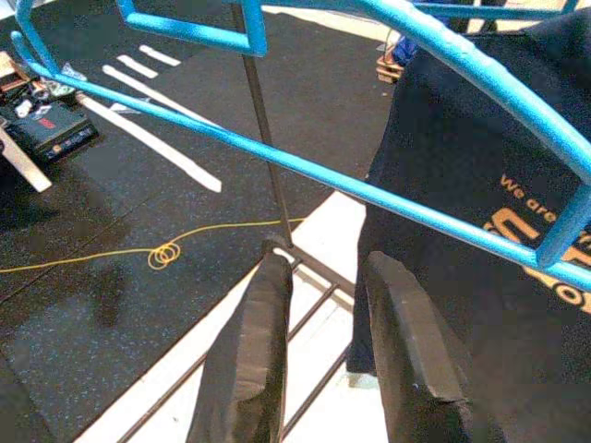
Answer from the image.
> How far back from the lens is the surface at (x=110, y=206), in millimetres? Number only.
1110
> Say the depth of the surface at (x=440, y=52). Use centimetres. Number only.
8.9
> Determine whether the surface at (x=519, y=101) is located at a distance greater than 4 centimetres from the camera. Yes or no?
Yes.
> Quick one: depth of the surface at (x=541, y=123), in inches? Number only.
3.6
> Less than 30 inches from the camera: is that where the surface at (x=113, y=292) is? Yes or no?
No.
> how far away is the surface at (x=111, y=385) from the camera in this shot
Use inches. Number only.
31.0
